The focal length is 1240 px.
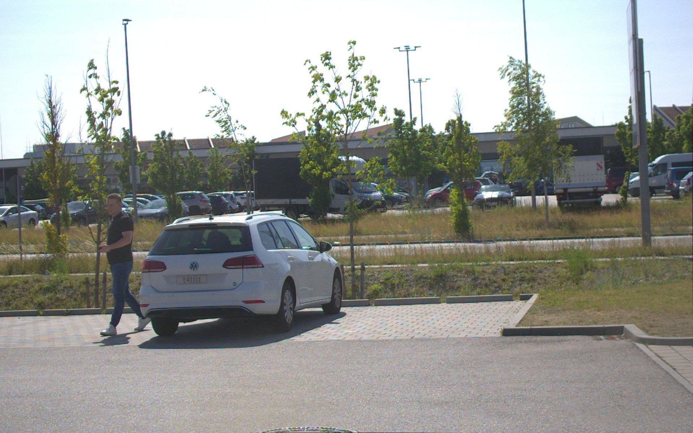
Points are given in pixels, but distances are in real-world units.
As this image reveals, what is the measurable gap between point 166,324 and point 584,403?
7.45 metres

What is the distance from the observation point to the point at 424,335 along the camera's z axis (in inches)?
558

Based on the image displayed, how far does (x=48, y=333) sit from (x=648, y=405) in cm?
994

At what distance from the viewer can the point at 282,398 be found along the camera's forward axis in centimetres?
959

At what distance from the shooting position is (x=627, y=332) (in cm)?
1322

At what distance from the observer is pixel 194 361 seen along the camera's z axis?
40.3ft

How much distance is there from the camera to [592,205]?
57435mm

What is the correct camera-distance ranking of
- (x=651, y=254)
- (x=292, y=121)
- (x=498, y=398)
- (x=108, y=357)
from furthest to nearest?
(x=651, y=254)
(x=292, y=121)
(x=108, y=357)
(x=498, y=398)

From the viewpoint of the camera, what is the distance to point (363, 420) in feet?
28.2

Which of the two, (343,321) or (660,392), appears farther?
(343,321)

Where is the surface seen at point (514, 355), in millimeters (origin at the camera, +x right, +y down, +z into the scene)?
(1618, 1359, 11761)

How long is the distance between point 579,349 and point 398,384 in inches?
110

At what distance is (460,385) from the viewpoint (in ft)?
33.1

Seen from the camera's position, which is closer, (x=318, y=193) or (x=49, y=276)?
(x=49, y=276)

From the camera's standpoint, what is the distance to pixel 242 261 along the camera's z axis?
14.4 metres

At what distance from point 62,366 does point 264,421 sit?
14.5 feet

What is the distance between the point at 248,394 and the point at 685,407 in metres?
3.36

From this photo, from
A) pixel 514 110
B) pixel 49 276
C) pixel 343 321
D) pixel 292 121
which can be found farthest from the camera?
pixel 514 110

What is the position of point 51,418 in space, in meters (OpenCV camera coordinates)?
(-2.12, 1.49, 8.97)

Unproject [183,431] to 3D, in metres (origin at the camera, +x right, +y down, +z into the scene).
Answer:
(-1.07, 1.45, 8.25)

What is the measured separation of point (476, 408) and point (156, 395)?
265cm

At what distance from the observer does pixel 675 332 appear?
504 inches

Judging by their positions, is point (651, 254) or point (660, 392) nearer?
point (660, 392)
